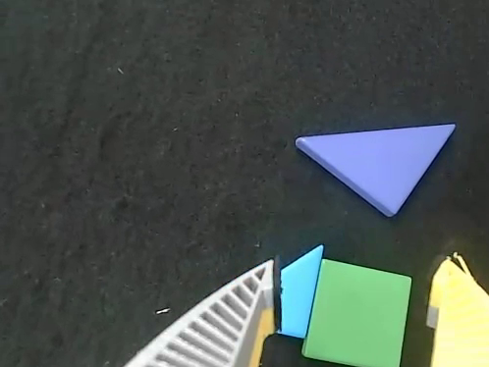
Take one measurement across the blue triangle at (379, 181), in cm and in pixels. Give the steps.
True size ≈ 3.2 cm
Edge pixels: (375, 130), (382, 213)
Apparent size = √((382 - 375)² + (213 - 130)²) = 83 px
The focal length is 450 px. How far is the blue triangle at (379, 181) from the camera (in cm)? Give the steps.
Depth = focal length · true size / apparent size = 450 · 3.2 / 83 = 17.3 cm
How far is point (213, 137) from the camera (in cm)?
17.1
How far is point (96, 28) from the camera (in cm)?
17.2
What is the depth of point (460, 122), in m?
0.188
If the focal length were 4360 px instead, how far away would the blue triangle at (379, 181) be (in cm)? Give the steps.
Depth = focal length · true size / apparent size = 4360 · 3.2 / 83 = 168.1 cm
